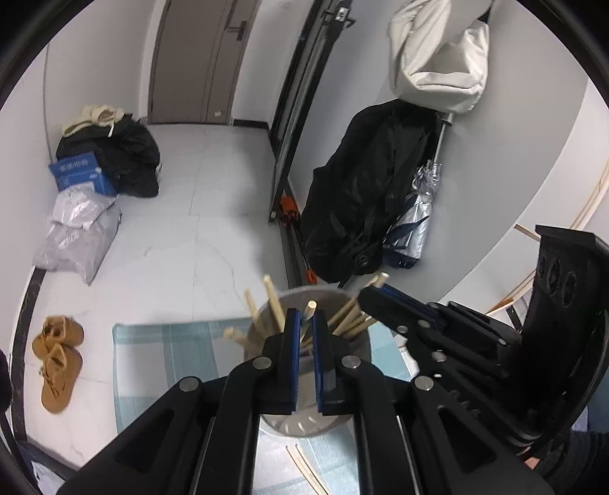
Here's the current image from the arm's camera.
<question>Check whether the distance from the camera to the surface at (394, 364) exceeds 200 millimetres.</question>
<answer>Yes.</answer>
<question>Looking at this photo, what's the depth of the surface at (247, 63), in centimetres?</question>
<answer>It's about 150.2 centimetres away.</answer>
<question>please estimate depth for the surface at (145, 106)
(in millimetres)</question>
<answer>The surface at (145, 106) sits about 1465 millimetres away.</answer>
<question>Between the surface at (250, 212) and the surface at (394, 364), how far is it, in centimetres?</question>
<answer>Straight line: 99.8 centimetres.</answer>
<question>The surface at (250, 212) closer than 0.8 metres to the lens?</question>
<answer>No.</answer>
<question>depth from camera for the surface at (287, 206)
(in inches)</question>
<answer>Somewhere near 44.5 inches.</answer>
